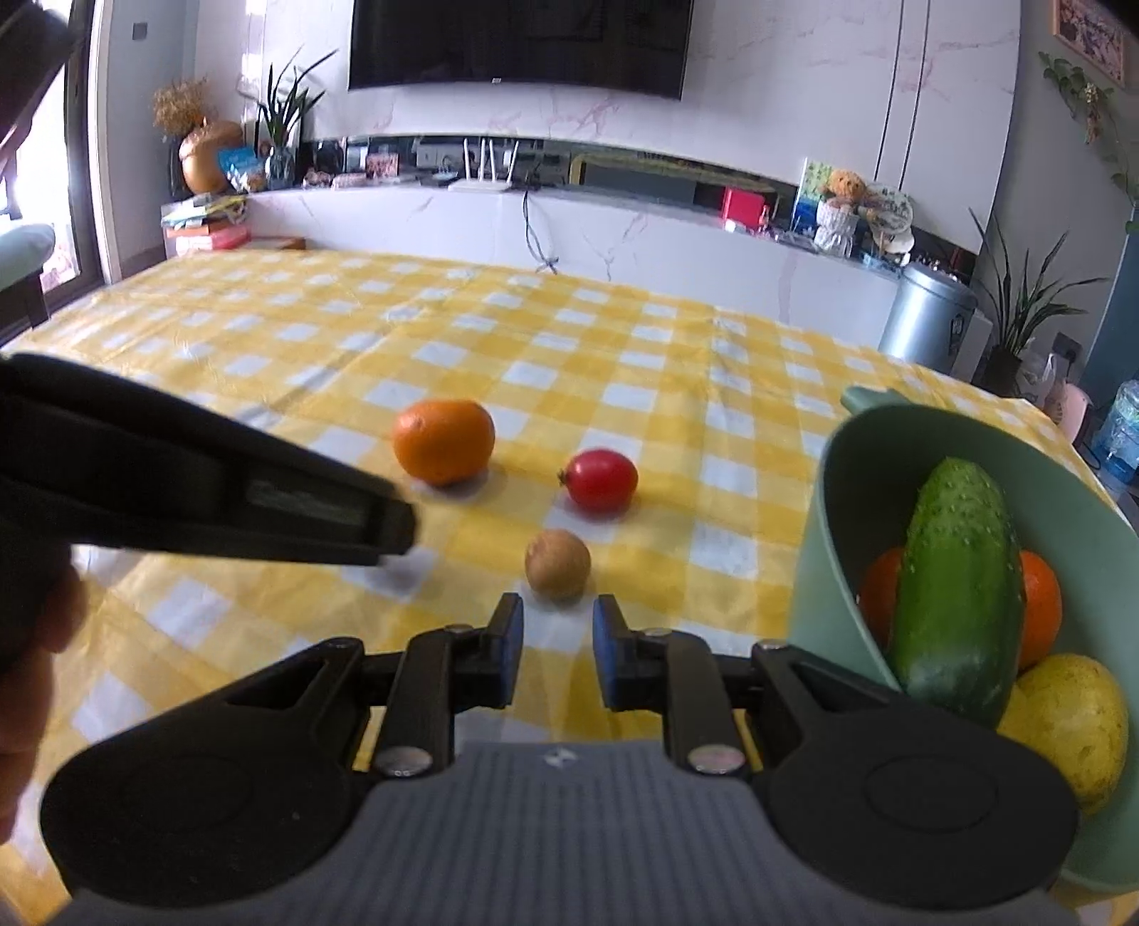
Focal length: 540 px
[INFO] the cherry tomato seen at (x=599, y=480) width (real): 1.2 inches
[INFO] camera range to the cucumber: 3.3 inches
